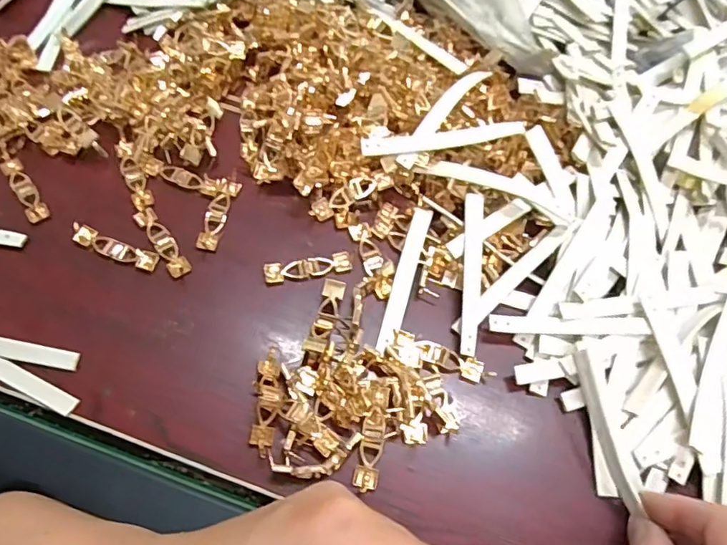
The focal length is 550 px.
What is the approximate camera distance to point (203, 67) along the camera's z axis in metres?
0.37

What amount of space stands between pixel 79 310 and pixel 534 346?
253 mm

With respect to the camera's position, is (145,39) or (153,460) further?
(145,39)

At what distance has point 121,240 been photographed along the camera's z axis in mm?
312

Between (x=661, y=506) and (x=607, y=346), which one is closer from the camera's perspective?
(x=661, y=506)

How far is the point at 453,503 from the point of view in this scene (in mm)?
267

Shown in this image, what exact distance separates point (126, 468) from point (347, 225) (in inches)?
7.29

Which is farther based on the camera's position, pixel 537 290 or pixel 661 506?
pixel 537 290

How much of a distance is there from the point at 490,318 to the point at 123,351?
201 millimetres

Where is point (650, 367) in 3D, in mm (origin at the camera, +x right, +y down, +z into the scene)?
(150, 52, 305)

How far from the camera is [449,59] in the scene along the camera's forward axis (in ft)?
1.26

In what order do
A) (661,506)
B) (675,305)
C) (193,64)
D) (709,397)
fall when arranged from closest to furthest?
(661,506) → (709,397) → (675,305) → (193,64)

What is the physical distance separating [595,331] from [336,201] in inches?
6.42

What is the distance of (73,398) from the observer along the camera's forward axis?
0.26m

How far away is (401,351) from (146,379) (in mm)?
137

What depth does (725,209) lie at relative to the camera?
1.225 ft

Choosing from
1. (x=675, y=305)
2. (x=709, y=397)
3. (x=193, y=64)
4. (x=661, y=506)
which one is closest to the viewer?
(x=661, y=506)

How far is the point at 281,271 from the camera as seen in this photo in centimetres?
31.6

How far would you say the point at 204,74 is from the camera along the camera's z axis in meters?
0.37

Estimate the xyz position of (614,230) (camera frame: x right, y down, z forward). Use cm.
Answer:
(14.2, -2.1, 33.8)

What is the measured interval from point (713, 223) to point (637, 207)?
57 mm

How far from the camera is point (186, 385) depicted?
0.28 metres

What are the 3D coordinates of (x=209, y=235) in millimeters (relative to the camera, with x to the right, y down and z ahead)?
(-92, -21, 322)
